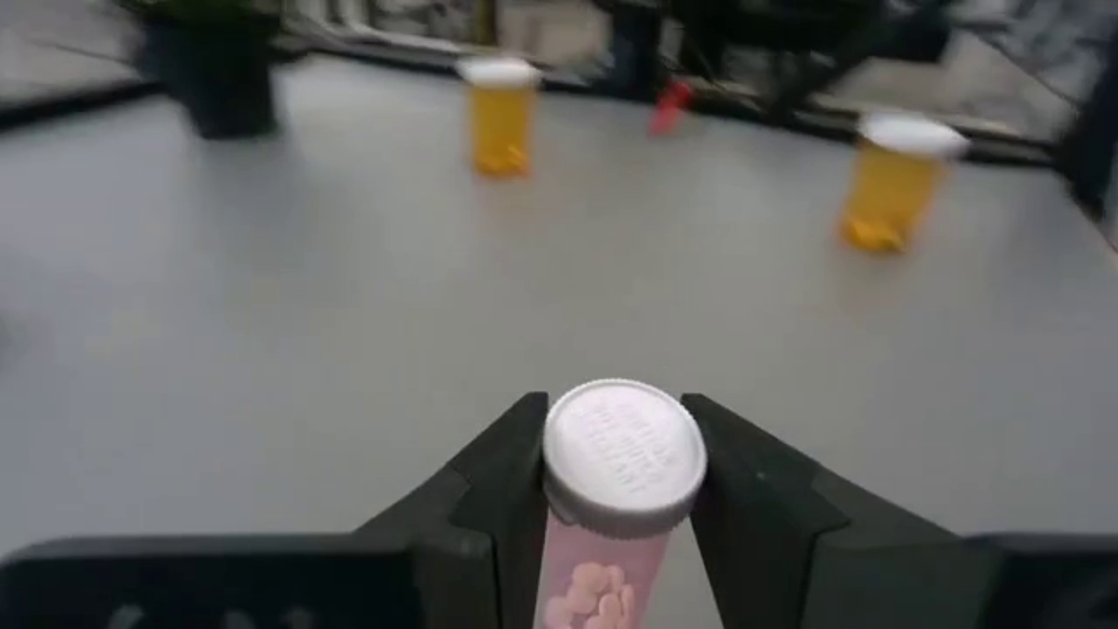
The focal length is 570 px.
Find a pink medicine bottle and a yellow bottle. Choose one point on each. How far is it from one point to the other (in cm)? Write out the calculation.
Pink medicine bottle: at (622, 439), depth ≈ 8.8 cm
Yellow bottle: at (910, 145), depth ≈ 28.0 cm
Offset across the image ≈ 19.5 cm
Depth offset = 28.0 - 8.8 = 19.2 cm
Straight-line distance = sqrt(offset across the image^2 + depth offset^2) = sqrt(19.5^2 + 19.2^2) = 27.4 cm
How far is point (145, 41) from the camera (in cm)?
36.4
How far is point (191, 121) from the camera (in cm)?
40.4
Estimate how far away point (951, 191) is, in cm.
39.6
